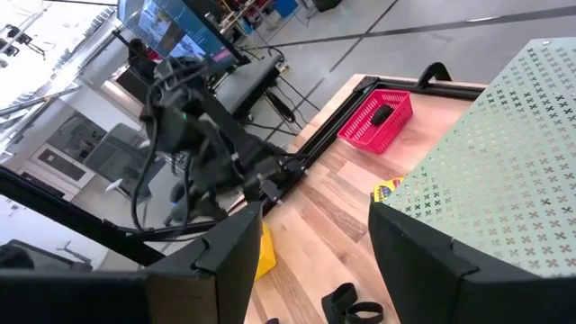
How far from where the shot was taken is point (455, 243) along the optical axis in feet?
0.238

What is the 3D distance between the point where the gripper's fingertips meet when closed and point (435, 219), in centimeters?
26.3

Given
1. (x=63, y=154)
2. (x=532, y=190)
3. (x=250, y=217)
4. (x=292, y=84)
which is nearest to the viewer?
(x=250, y=217)

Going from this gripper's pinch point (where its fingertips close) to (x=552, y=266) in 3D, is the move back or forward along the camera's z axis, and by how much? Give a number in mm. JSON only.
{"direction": "forward", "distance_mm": 122}

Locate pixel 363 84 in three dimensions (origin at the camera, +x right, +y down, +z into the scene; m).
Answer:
(0.216, -0.230, 0.845)

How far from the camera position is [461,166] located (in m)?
0.340

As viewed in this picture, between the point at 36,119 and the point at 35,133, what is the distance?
0.216 m

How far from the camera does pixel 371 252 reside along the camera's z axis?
507 mm

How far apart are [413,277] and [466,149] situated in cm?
33.2

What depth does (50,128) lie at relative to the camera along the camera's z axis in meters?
4.429

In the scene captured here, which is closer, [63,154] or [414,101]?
[414,101]

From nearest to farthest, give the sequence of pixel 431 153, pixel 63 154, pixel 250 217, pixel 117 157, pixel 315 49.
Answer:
pixel 250 217 → pixel 431 153 → pixel 117 157 → pixel 315 49 → pixel 63 154

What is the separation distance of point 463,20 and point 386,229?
9.420 ft

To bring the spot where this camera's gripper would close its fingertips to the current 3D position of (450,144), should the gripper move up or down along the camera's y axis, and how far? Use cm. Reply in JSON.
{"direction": "up", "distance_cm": 4.3}

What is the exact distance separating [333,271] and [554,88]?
16.16 inches

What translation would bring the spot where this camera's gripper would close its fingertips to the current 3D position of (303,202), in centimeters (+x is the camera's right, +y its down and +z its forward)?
(2.7, 7.7, 60.9)

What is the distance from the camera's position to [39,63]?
434.5 cm

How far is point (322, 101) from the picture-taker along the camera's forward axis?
9.947ft

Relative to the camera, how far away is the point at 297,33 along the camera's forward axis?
17.390 feet

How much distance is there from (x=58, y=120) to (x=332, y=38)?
428.6 cm

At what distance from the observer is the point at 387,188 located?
53.8 cm

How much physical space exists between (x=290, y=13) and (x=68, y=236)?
551.0 cm

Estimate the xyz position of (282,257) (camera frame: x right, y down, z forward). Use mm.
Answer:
(-14, 207, 645)

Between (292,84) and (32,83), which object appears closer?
(292,84)

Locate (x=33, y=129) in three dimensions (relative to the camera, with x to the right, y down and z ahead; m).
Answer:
(-3.809, -0.519, 4.340)

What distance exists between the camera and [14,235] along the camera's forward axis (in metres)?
3.260

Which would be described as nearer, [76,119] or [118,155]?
[118,155]
